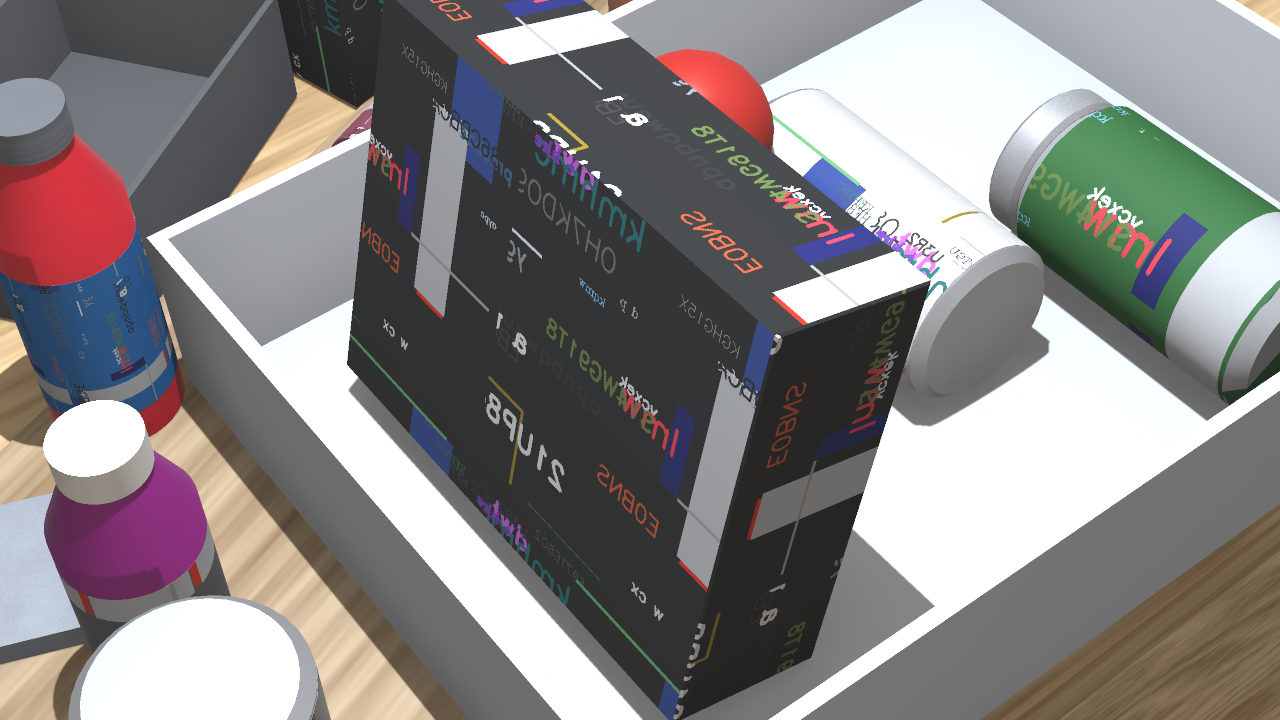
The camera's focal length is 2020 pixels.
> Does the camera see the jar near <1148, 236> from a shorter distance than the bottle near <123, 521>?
no
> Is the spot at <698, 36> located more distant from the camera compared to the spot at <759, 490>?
yes
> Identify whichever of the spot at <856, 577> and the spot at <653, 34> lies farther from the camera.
spot at <653, 34>
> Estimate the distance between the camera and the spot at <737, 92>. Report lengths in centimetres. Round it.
72
